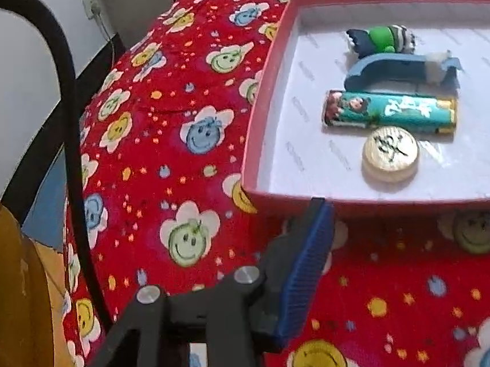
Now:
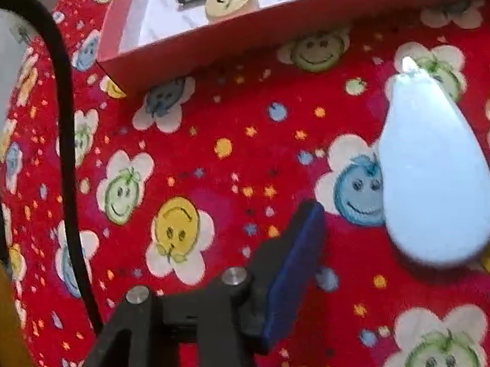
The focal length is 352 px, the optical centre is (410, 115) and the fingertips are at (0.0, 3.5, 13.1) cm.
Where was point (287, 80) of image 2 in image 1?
[447, 256]
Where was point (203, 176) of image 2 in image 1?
[354, 329]
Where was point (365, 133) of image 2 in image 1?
out of view
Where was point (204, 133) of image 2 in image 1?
[357, 287]
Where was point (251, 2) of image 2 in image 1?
[417, 164]
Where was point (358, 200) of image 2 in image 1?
out of view
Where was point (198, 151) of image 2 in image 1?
[349, 303]
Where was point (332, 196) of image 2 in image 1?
out of view
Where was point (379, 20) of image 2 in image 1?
out of view
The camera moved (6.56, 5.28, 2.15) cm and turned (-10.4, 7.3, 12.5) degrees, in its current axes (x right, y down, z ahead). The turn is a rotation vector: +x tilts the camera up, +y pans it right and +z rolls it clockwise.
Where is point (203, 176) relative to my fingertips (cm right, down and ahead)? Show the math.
Match in image 1: (354, 329)
Lens distortion: too large to triangulate
Depth by eye ≈ 13.4 cm
Right of the camera ≈ -9.1 cm
Down from the camera ≈ 2.7 cm
From the fingertips = (right, down, depth) − fingertips = (-9.1, 2.7, 13.4) − (0.0, 3.5, 13.1) = (-9.1, -0.8, 0.3) cm
Would the fingertips close on that exact spot? no
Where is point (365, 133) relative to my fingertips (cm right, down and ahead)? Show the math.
Match in image 1: out of view, so can't triangulate
Depth by eye ≈ 14.5 cm
Right of the camera = (x − centre x) × depth / focal length = (365 − 410) × 14.5 / 352 = -1.9 cm
Down from the camera = (y − centre y) × depth / focal length = (133 − 115) × 14.5 / 352 = 0.7 cm
From the fingertips = (right, down, depth) − fingertips = (-1.9, 0.7, 14.5) − (0.0, 3.5, 13.1) = (-1.9, -2.8, 1.4) cm
Would the fingertips close on that exact spot? no
